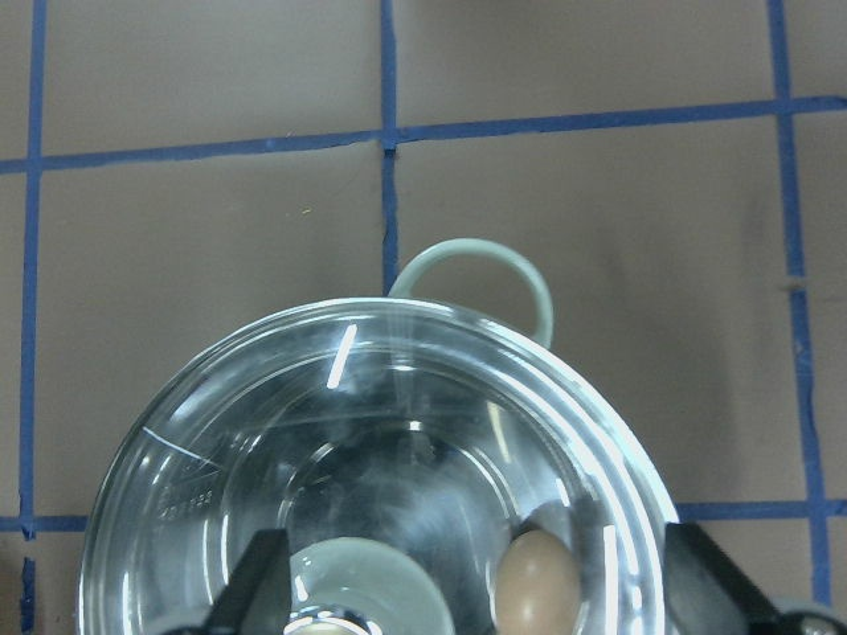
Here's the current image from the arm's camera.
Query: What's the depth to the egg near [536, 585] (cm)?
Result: 29.3 cm.
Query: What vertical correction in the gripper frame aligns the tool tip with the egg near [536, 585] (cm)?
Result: 8.2 cm down.
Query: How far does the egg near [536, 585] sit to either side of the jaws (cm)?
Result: 4.0 cm right.
